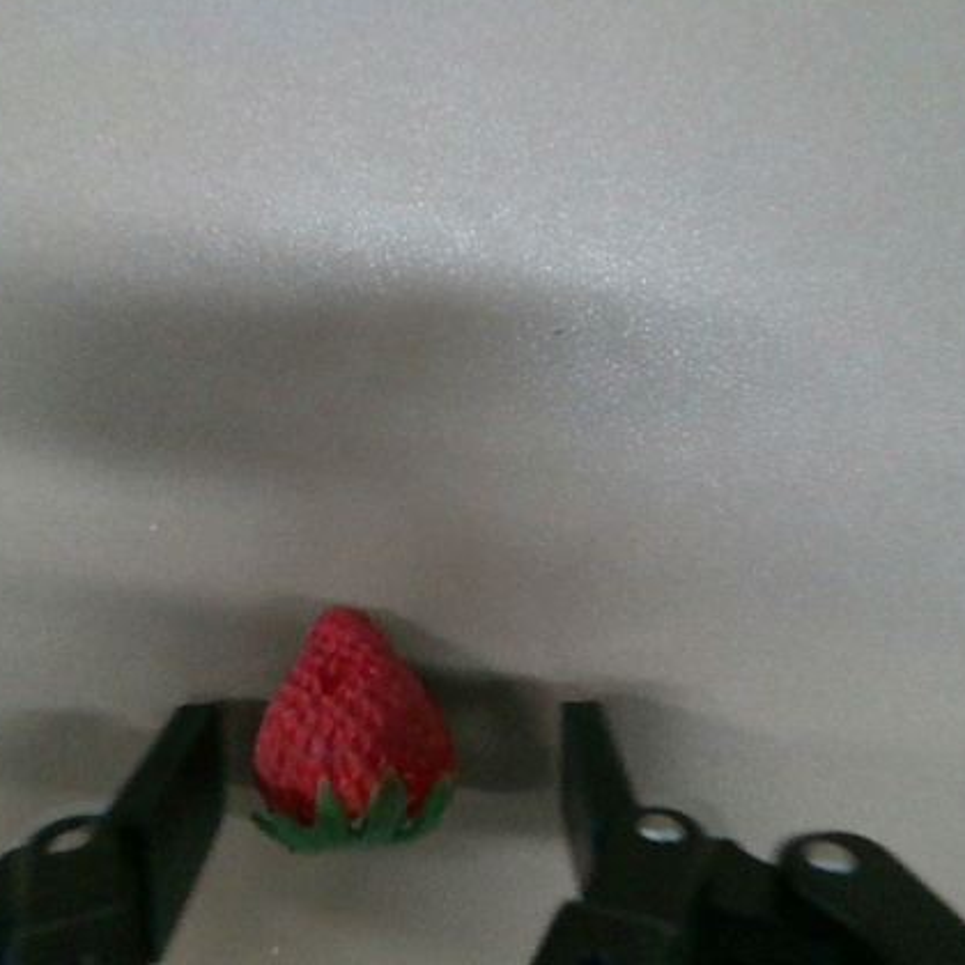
Planning a pinch grasp on the strawberry located at x=354, y=731: how wide is it?
[1] 1.9 centimetres [2] 3.0 centimetres [3] 4.7 centimetres [4] 7.4 centimetres
[2]
From this vantage point, how far off is the strawberry located at x=354, y=731?
[1] 13.1 centimetres [2] 6.9 centimetres
[1]
